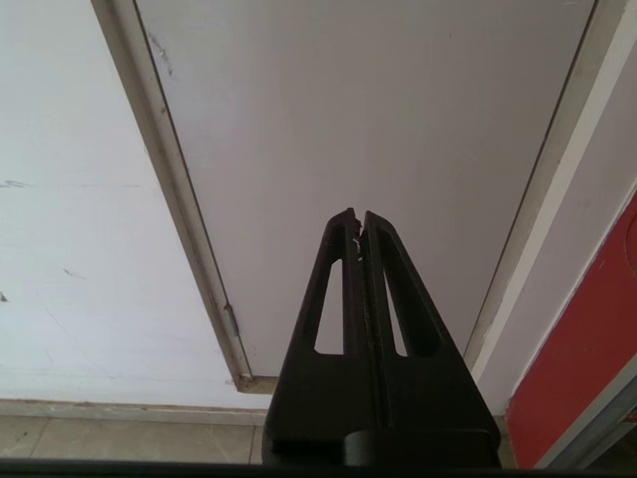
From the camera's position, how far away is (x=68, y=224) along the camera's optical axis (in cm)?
69.6

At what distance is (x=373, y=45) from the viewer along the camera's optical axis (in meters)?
0.501

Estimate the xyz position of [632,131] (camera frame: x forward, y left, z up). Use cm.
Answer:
(52.1, -38.1, 13.1)

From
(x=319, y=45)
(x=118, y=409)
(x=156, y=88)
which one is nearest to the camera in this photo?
(x=319, y=45)

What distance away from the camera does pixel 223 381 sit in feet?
3.450

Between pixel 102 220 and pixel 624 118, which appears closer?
pixel 624 118

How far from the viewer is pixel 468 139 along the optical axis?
0.580 meters

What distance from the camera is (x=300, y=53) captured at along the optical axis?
1.679ft

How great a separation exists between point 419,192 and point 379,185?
62 millimetres

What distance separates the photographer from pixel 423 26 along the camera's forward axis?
48.4 centimetres

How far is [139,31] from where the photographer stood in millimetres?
505

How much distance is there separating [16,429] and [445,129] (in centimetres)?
139.5

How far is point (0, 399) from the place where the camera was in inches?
47.88

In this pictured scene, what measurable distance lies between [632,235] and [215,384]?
0.911 meters

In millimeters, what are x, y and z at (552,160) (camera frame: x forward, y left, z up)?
(591, -322, 108)

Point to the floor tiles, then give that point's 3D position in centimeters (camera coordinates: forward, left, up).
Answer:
[73, 439], at (119.4, 67.7, -55.4)

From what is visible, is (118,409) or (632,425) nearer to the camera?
(632,425)

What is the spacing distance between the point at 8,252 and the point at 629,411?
104.0cm
